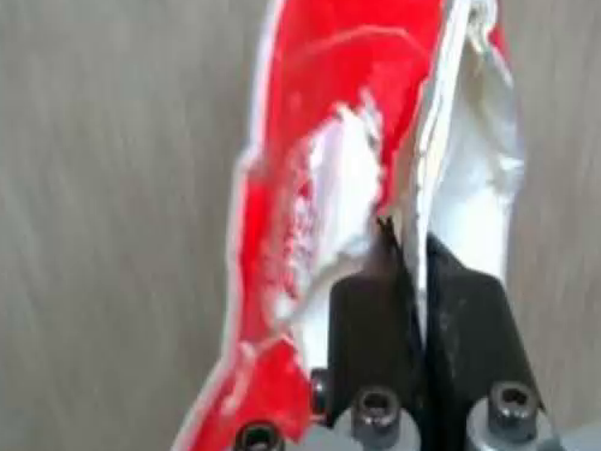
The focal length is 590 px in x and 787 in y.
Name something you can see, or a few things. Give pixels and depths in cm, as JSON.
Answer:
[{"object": "carpet", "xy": [15, 193], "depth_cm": 27.7}]

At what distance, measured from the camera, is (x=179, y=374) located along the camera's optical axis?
9.77 inches

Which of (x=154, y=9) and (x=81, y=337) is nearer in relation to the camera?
(x=81, y=337)

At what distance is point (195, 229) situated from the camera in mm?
276

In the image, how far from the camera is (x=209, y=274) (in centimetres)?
26.8

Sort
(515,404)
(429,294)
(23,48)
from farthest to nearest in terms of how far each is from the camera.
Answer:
(23,48), (429,294), (515,404)

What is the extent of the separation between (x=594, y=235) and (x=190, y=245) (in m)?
0.205

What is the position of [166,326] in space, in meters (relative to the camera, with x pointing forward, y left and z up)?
(0.256, 0.057, -0.033)

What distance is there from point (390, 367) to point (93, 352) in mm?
178

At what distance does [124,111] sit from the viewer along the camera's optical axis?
29.8 cm

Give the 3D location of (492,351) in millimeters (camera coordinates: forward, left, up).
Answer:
(104, -35, -17)

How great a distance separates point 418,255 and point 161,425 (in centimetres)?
15.2

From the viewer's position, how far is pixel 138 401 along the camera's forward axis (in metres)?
0.243

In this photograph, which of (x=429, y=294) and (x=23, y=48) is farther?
(x=23, y=48)

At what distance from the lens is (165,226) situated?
0.276 meters

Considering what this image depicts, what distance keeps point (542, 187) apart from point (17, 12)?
11.11 inches

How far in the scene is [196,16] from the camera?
318 mm

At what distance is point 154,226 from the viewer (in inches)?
10.84
